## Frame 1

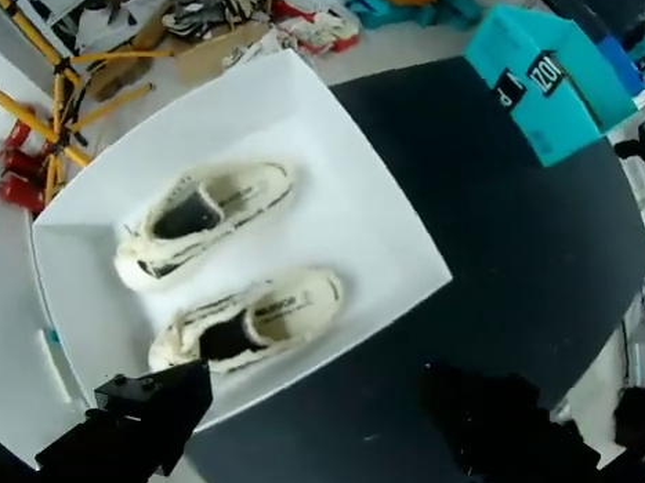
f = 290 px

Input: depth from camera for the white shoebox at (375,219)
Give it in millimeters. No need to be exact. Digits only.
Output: 344
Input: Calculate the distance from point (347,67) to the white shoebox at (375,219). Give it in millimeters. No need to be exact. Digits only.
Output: 1238
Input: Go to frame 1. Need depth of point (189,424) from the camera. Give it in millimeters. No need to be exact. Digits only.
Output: 75
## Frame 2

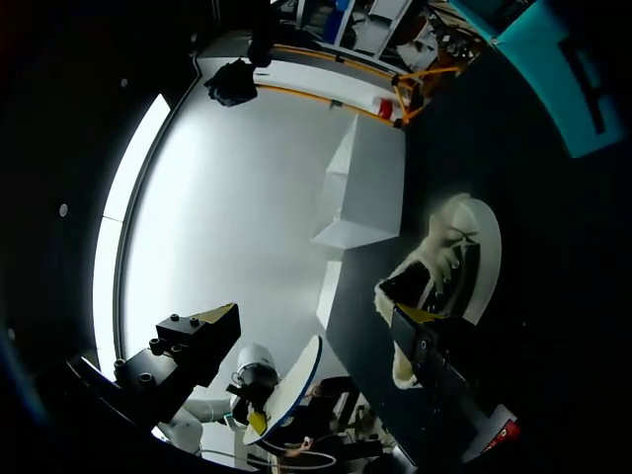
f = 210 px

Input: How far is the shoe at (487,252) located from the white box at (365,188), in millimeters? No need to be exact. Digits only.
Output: 298
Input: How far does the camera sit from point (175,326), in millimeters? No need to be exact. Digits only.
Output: 70
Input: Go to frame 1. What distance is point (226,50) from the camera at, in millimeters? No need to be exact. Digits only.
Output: 1192
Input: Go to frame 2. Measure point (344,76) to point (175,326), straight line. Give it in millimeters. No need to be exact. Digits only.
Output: 2259
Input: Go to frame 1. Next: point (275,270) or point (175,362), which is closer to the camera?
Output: point (175,362)
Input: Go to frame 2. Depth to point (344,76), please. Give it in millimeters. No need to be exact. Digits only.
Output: 1622
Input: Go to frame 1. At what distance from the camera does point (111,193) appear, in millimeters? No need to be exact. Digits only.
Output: 296
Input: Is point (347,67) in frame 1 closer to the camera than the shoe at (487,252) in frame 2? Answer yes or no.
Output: no
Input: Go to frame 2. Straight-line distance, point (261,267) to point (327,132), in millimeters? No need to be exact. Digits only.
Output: 1327
